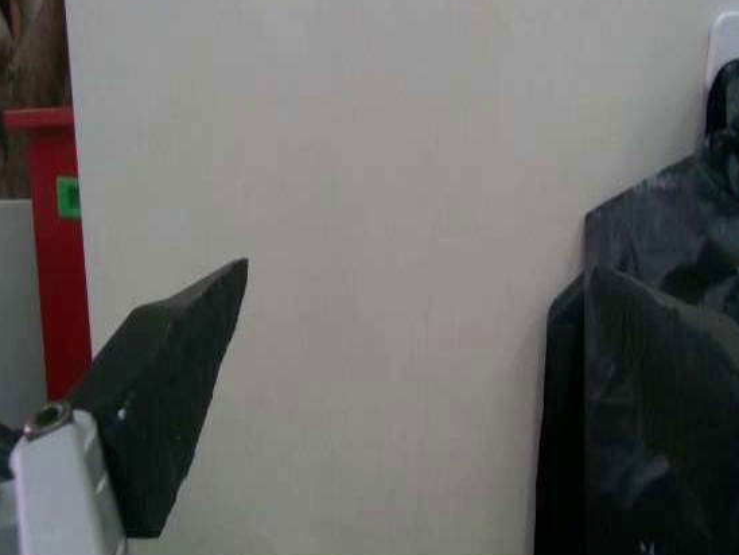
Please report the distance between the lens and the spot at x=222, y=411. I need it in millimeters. 443 millimeters or so.
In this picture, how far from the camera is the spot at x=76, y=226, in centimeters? 57.8 centimeters, roughly.
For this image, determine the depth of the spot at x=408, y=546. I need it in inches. Somewhere near 17.8 inches.
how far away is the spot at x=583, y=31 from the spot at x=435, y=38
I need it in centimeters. roughly 12.9 centimeters
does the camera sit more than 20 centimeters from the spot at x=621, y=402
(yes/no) yes
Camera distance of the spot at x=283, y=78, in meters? The spot at x=283, y=78 sits about 0.395 meters away.
